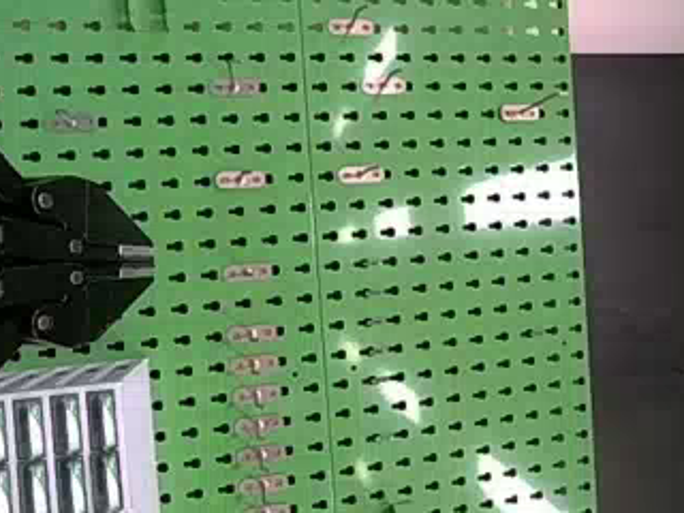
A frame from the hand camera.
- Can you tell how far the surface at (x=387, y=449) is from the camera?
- 786 millimetres.
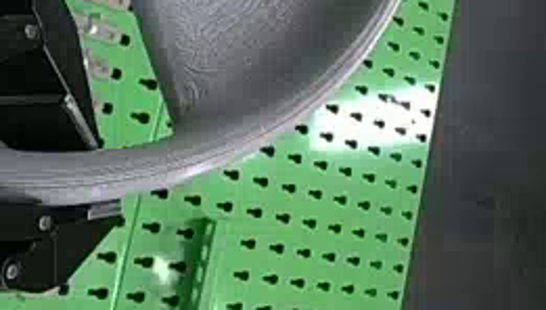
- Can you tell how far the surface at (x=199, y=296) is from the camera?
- 614 millimetres.
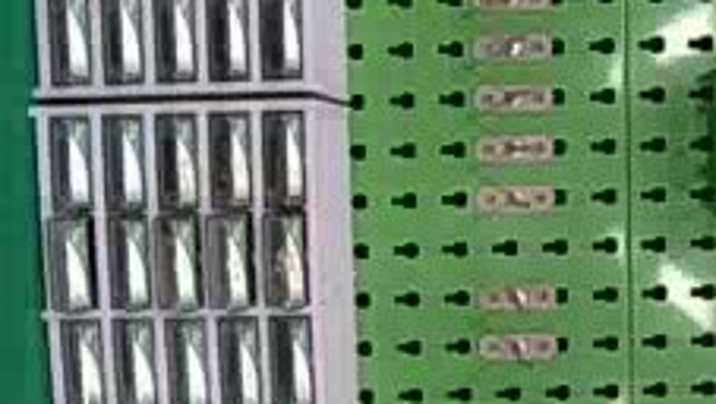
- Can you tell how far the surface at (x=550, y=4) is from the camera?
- 645 millimetres.
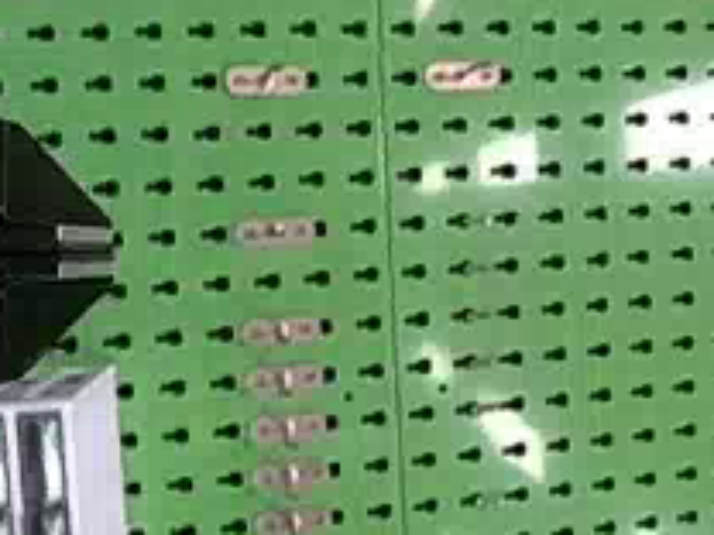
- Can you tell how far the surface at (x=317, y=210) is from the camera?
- 750 millimetres.
